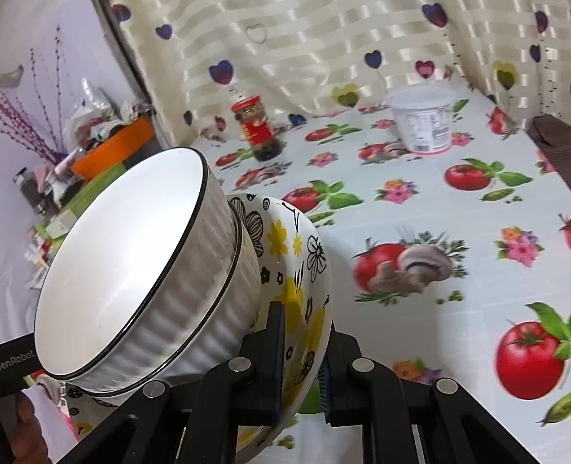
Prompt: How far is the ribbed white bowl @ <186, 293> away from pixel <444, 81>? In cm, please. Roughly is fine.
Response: Best guess: 68 cm.

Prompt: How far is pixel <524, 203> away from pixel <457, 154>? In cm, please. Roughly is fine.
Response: Best guess: 15 cm.

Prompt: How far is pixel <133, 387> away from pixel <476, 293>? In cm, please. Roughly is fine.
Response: Best guess: 25 cm.

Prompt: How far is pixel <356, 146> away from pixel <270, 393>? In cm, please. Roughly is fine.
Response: Best guess: 48 cm.

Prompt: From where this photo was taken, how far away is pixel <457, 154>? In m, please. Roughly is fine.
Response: Approximately 0.35 m.

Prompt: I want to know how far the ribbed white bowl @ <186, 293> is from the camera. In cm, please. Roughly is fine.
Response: 8 cm.

